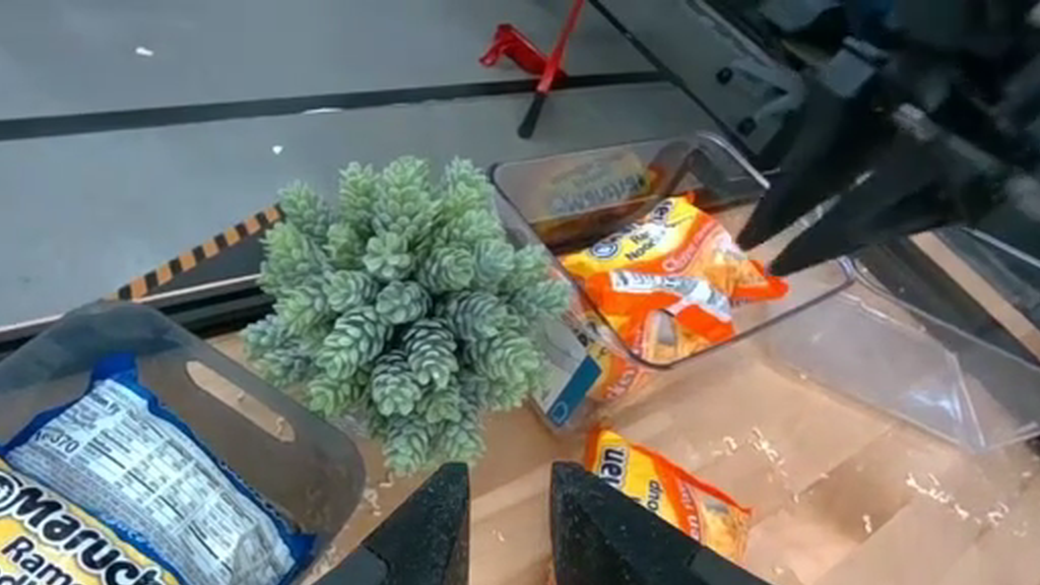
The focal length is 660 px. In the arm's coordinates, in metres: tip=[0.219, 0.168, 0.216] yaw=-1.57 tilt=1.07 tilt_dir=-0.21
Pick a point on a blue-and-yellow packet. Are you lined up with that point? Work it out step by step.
Blue-and-yellow packet: pixel (94, 531)
Spot straight below the gripper: below the picture
Offset right in the picture ~ -0.086 m
Offset up in the picture ~ 0.050 m
Picture right, in the arm's axes = (cos(yaw), sin(yaw)) = (cos(-1.57), sin(-1.57)) = (0.001, -1.000)
Picture up, in the arm's axes = (-sin(yaw), cos(yaw)) = (1.000, 0.001)
Move = offset right * picture right + offset up * picture up = -0.086 * (0.001, -1.000) + 0.050 * (1.000, 0.001) = (0.050, 0.086) m
Target = tip + move = (0.219, 0.168) + (0.050, 0.086) = (0.269, 0.254) m
Distance to move = sqrt(0.050**2 + 0.086**2) = 0.099 m
Lined up (within 0.02 m)? 0.099 >= 0.02, so no
